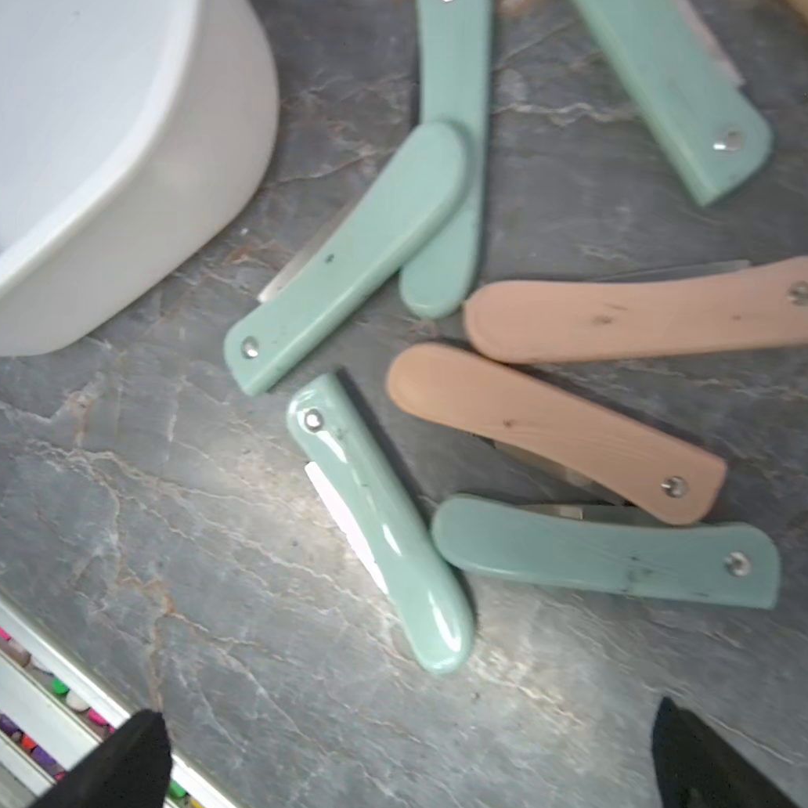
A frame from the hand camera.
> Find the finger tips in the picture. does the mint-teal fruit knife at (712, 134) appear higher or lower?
higher
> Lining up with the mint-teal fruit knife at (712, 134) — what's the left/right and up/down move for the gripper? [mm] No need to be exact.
80 right, 94 up
